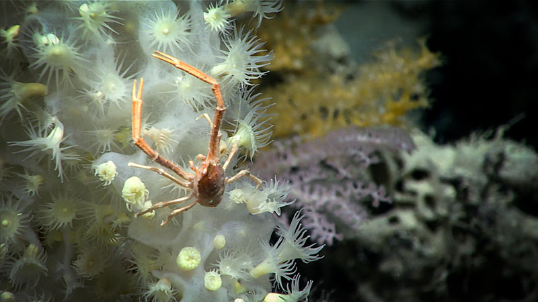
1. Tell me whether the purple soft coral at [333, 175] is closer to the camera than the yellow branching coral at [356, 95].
Yes.
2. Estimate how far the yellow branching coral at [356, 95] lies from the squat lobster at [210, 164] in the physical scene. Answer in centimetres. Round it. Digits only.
20
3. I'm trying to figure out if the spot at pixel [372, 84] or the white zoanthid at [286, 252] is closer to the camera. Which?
white zoanthid at [286, 252]
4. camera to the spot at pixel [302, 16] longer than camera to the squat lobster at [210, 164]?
Yes.
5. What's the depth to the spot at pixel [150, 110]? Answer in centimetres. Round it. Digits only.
21
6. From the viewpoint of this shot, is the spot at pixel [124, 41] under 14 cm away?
No.
